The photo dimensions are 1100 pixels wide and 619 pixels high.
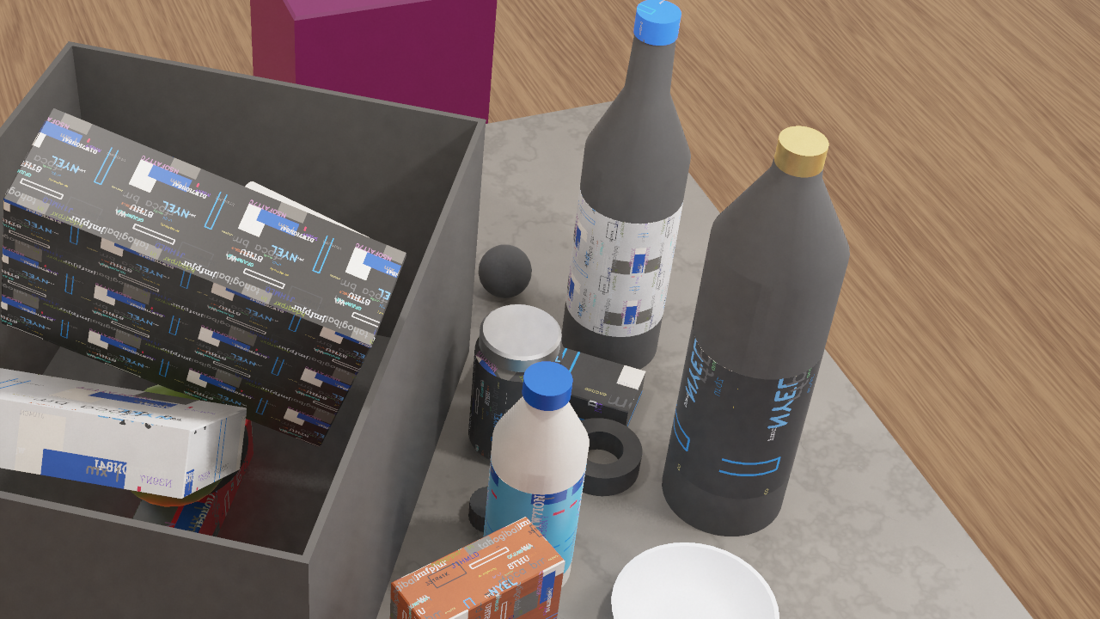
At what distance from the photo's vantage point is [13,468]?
0.90 metres

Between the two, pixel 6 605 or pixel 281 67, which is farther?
pixel 281 67

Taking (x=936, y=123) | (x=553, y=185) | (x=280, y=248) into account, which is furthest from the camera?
(x=936, y=123)

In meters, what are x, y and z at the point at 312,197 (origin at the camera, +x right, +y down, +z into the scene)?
(-0.173, -0.081, 1.185)

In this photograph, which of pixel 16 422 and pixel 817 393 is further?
pixel 817 393

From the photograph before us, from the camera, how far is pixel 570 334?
49.41 inches

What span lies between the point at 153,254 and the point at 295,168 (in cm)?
31.3

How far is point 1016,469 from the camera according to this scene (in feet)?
7.96

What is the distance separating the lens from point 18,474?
112.8 centimetres

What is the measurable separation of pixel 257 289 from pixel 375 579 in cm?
24.3

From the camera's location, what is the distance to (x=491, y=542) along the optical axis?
90.6 centimetres

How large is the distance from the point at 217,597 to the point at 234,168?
0.42 m

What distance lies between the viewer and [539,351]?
1109mm

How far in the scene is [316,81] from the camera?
2.33 meters

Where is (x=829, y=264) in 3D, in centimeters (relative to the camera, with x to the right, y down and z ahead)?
(17.1, -2.8, 99.7)

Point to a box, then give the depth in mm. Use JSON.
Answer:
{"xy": [189, 278], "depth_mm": 874}

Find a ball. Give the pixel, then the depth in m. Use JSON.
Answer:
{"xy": [504, 271], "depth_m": 1.282}

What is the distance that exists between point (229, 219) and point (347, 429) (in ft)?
1.08

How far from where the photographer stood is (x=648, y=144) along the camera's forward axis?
1.12 metres
